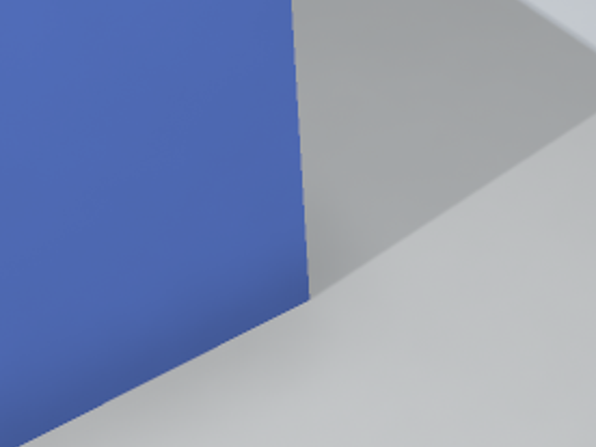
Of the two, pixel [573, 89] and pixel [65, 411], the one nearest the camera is pixel [65, 411].
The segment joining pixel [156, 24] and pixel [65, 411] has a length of 0.128m.
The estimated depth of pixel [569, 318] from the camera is 0.378m.
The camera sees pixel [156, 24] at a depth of 0.293m.
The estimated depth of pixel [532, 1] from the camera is 0.523m.
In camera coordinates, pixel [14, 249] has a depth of 0.312m.
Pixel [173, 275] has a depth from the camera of 0.349m.
